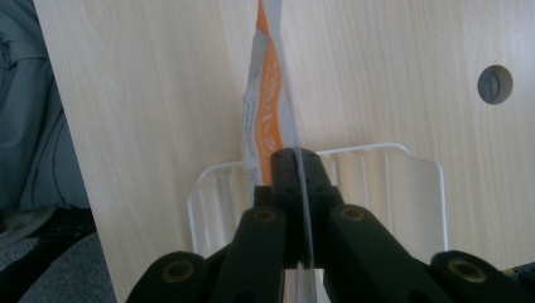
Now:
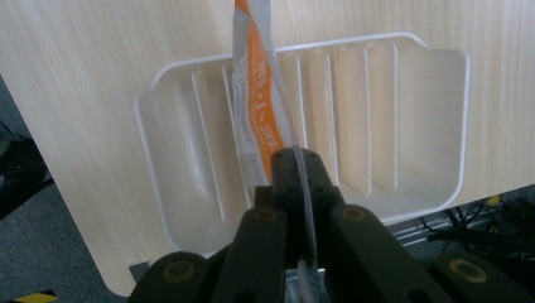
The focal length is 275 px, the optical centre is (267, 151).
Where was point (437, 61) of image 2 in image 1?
[419, 166]
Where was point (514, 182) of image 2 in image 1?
[507, 261]
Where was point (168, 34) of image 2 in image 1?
[208, 135]
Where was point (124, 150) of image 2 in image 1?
[163, 225]
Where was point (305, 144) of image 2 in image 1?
hidden
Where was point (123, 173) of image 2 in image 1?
[160, 244]
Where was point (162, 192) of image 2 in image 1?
hidden
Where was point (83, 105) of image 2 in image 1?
[136, 187]
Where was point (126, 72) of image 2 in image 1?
[173, 163]
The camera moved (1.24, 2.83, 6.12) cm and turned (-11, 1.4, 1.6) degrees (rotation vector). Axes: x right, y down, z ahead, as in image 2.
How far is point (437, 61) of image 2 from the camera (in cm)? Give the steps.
Match in image 1: (419, 166)
Lens distortion: small
Without the rotation = (419, 166) rotated by (11, -1.4, -1.6) degrees = (411, 109)
Parallax in y = 109 - 61 = 48 px
Pixels from centre = 109 - 151 = -42 px
Depth = (focal length × move down - pixels from centre × move ahead) / parallax = (275 × 2.83 - (-42) × 6.12) / 48 = (778.25 - (-257.04)) / 48 = 1035.29 / 48 = 21.6 cm
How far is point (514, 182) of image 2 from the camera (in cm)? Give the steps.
Match in image 1: (507, 261)
Lens distortion: small
Without the rotation = (507, 261) rotated by (11, -1.4, -1.6) degrees = (485, 196)
Parallax in x = 485 - 514 = -29 px
Pixels from centre = 485 - 267 = 218 px
Depth = (focal length × move right - pixels from centre × move ahead) / parallax = (275 × 1.24 - 218 × 6.12) / (-29) = (341 - 1334.16) / (-29) = -993.16 / (-29) = 34.2 cm
